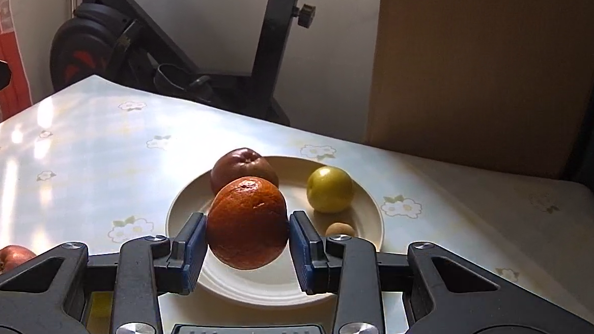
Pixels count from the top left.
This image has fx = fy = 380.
Is the green fruit's width bigger than 1.8 cm?
[A] Yes
[B] No
A
Where along the depth axis is the cream plate, counting from the camera?
[A] 60 cm
[B] 30 cm
B
Can you measure the red apple at (9, 257) to the green fruit at (329, 190)?
[A] 29 cm
[B] 14 cm
[C] 20 cm
[D] 10 cm
A
The red apple at (9, 257) is how far from the camera?
[A] 24 cm
[B] 62 cm
[C] 39 cm
[D] 15 cm
A
